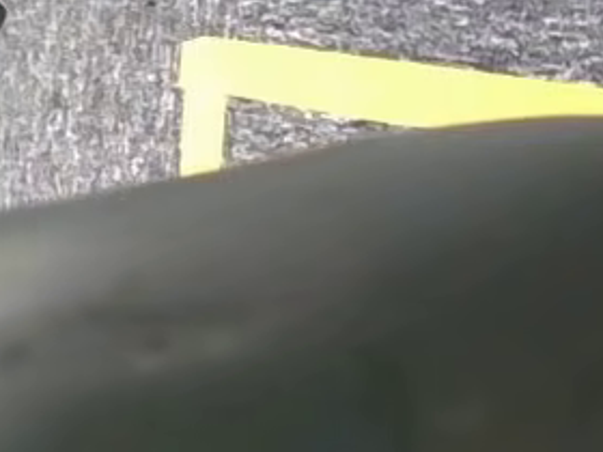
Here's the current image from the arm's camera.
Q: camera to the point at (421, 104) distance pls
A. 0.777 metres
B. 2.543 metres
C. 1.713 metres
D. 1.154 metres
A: A. 0.777 metres
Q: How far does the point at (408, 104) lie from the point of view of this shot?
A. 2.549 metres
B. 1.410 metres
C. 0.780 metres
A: C. 0.780 metres
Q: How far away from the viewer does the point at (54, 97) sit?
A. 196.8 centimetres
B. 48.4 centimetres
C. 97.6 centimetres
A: C. 97.6 centimetres
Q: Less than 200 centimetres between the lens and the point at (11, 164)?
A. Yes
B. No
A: A. Yes
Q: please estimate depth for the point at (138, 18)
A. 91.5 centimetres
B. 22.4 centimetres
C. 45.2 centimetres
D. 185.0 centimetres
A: A. 91.5 centimetres
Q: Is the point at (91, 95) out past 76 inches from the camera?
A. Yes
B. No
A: B. No
